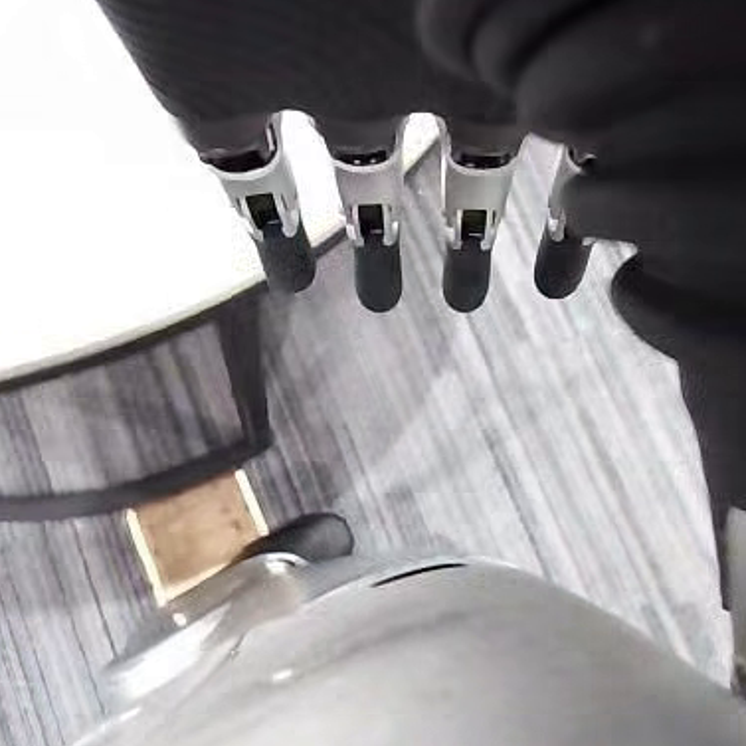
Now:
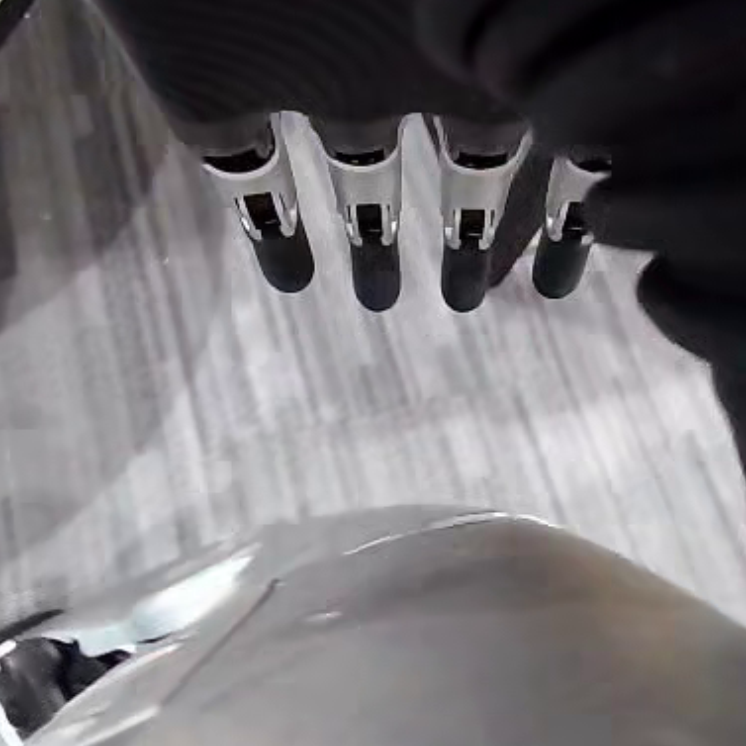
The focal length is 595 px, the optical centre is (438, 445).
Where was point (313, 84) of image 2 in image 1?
on the gripper
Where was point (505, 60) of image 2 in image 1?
on the gripper
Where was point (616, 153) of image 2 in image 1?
on the gripper
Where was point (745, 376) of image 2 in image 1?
on the gripper
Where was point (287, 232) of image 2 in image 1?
on the gripper
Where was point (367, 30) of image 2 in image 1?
on the gripper
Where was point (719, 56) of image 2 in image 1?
on the gripper
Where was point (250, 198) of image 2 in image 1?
on the gripper
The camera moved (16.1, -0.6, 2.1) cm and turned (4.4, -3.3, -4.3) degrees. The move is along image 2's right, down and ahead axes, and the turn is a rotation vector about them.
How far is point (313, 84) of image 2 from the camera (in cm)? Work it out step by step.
In image 1: it moves with the camera, so can't triangulate
Depth by eye ≈ 7.6 cm
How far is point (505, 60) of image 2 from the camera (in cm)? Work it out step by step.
In image 1: it moves with the camera, so can't triangulate
Depth by eye ≈ 5.8 cm
